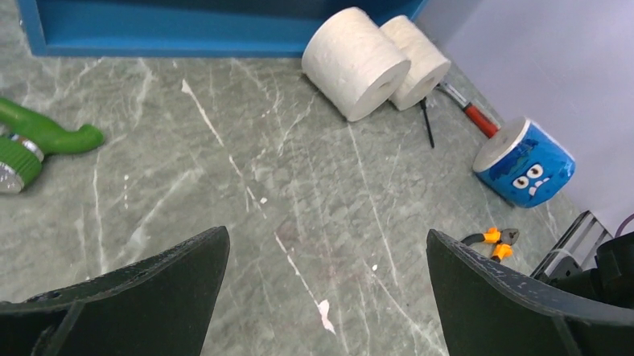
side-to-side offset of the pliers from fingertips 243 millimetres right.
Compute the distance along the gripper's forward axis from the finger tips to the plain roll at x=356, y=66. 312 millimetres.
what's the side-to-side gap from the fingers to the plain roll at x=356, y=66 23 millimetres right.
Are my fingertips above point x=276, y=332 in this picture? Yes.
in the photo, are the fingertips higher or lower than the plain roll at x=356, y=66 Lower.
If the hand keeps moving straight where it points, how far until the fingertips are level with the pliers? 193 millimetres.
